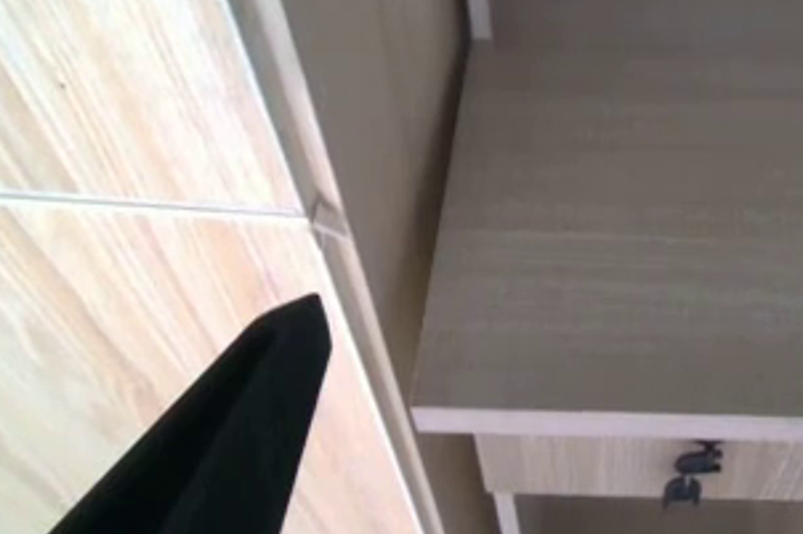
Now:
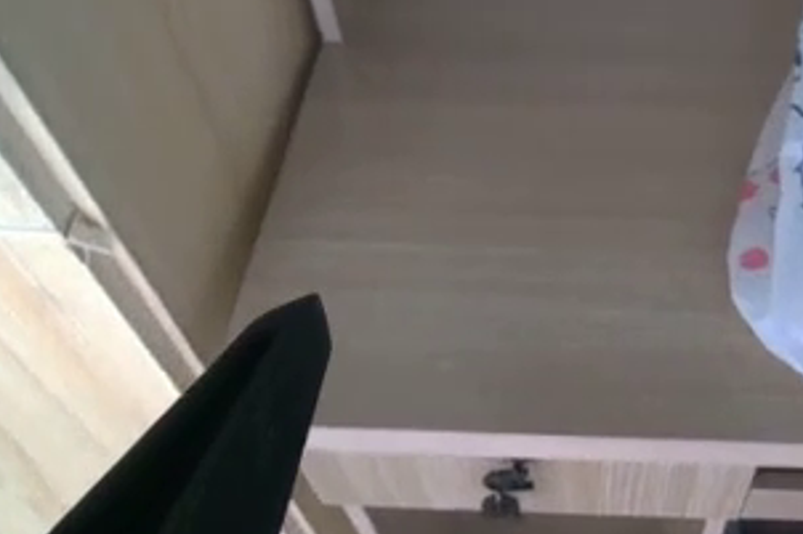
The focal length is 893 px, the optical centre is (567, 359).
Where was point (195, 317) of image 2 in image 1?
[389, 306]
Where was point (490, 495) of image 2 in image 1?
[676, 478]
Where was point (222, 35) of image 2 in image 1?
[411, 30]
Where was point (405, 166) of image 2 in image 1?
[572, 159]
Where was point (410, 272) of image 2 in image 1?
[594, 261]
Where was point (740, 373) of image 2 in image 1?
out of view
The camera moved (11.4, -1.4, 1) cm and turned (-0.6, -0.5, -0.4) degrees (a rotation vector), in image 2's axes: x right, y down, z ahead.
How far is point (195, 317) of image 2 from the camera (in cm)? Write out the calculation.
In image 1: (389, 306)
Lens distortion: small
With the camera's turn undone = (389, 306) rotated by (0.6, 0.5, 0.4) degrees = (397, 295)
Shift in x = 397 - 195 = 202 px
Pixels from centre = 397 - 567 = -170 px
Depth = (focal length * move right - pixels from centre * move ahead) / shift = (893 * 11.4 - (-170) * 1) / 202 = (10180.2 - (-170)) / 202 = 10350.2 / 202 = 51.2 cm
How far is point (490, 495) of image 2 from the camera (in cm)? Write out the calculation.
In image 1: (676, 478)
Lens distortion: small
With the camera's turn undone = (676, 478) rotated by (0.6, 0.5, 0.4) degrees = (683, 469)
Shift in x = 683 - 490 = 193 px
Pixels from centre = 683 - 567 = 116 px
Depth = (focal length * move right - pixels from centre * move ahead) / shift = (893 * 11.4 - 116 * 1) / 193 = (10180.2 - 116) / 193 = 10064.2 / 193 = 52.1 cm
